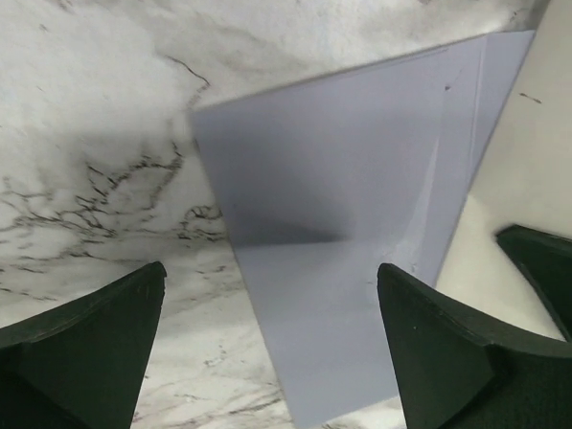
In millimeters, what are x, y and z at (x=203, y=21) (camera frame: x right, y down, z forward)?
(-24, -57, 112)

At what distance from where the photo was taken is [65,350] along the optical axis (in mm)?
81

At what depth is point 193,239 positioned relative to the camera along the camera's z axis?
0.489 ft

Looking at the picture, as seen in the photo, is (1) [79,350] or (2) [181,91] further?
(2) [181,91]

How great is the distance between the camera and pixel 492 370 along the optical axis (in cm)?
6.5

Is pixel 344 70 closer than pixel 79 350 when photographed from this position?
No

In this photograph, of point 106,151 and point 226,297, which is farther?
point 226,297

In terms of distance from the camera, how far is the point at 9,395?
0.212ft

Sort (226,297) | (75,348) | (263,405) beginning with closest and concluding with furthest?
(75,348), (226,297), (263,405)

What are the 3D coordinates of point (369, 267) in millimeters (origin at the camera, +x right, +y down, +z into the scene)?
(41, 26, 184)

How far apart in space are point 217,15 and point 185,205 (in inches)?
2.55

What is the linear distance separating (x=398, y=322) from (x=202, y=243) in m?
0.080

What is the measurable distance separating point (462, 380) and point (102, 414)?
8.9 cm

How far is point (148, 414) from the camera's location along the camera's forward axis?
19.7 centimetres

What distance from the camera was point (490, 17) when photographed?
13.5cm

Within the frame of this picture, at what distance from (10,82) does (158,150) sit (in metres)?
0.044

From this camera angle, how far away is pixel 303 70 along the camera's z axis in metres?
0.127

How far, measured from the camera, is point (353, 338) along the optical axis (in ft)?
0.689

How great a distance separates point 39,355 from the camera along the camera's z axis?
0.239 feet

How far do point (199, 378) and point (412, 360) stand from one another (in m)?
0.127

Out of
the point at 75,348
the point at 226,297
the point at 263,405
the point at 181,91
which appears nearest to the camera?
the point at 75,348

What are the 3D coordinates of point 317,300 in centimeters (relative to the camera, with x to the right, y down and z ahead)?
(1.6, 4.3, 18.6)

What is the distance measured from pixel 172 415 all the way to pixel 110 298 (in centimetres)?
13.4
